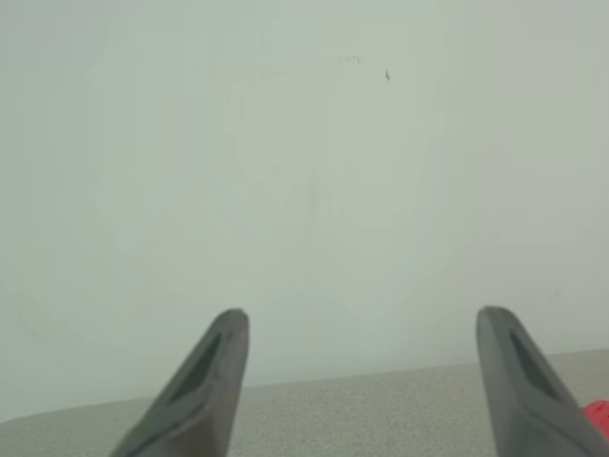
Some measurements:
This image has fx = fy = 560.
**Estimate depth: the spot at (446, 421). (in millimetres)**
377mm

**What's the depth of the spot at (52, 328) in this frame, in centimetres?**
64.3cm

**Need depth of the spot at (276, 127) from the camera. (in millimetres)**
599mm

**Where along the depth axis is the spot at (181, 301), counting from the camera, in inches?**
25.0in

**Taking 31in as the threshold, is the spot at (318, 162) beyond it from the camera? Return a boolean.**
false

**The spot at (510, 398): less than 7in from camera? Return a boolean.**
true

